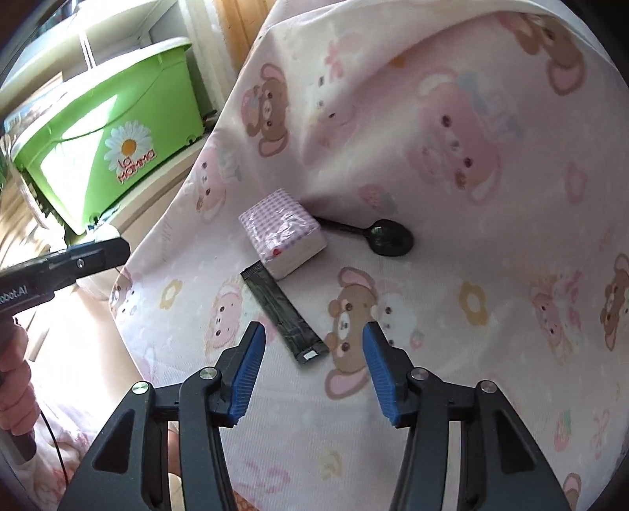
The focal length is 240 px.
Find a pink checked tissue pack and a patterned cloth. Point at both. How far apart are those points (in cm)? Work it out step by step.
Pink checked tissue pack: pixel (285, 235), depth: about 18.2 cm
Patterned cloth: pixel (475, 125), depth: about 9.4 cm
Offset across the image: about 12.3 cm
Depth offset = 18.2 - 9.4 = 8.8 cm
Total distance = sqrt(offset across the image^2 + depth offset^2) = sqrt(12.3^2 + 8.8^2) = 15.1 cm
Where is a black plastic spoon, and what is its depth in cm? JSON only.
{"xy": [387, 238], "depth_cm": 18.8}
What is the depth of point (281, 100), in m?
0.194
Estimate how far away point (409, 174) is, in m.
0.144
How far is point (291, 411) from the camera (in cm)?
12.8
